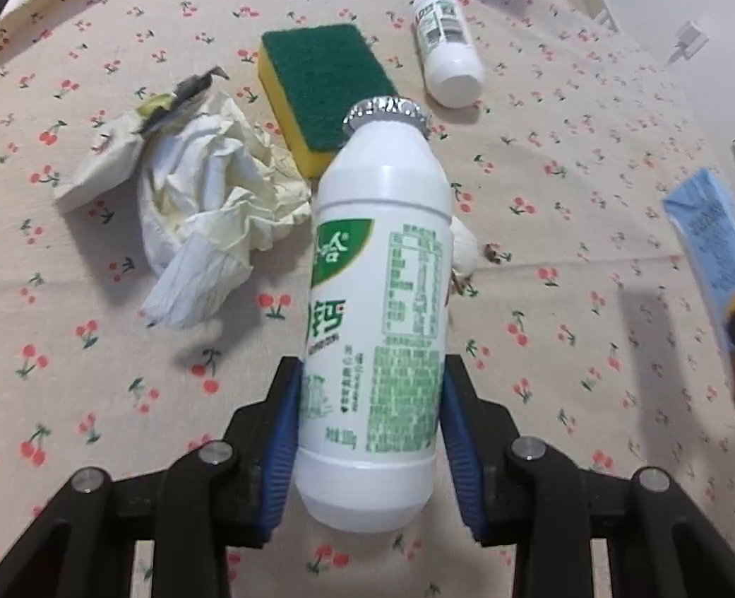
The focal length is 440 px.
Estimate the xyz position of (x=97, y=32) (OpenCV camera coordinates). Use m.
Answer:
(-0.177, -0.168, 0.203)

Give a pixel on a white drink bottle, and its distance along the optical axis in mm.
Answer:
(380, 311), 100 mm

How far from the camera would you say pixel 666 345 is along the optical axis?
0.255m

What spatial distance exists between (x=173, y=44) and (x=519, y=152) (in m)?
0.231

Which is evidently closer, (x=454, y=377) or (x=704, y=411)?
(x=454, y=377)

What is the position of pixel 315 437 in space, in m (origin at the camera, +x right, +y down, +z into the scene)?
(-0.013, 0.034, 0.102)

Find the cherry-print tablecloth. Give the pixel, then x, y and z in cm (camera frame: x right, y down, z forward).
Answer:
(34, 382), at (-14.1, 3.9, 14.3)

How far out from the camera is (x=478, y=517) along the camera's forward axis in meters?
0.070

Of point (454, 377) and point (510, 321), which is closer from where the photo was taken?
point (454, 377)

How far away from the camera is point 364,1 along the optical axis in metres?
0.274

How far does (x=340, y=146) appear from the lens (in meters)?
0.189

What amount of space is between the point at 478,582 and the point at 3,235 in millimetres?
280

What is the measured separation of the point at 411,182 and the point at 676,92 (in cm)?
55.9

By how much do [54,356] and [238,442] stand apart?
125 mm

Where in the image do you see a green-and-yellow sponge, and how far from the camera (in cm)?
(324, 88), 19.7 cm

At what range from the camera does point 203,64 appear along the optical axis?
0.216 metres

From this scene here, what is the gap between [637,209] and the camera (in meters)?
0.291

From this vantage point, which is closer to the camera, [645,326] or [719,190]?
[719,190]

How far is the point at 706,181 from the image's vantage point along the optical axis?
0.164 metres

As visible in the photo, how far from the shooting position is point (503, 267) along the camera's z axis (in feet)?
0.747
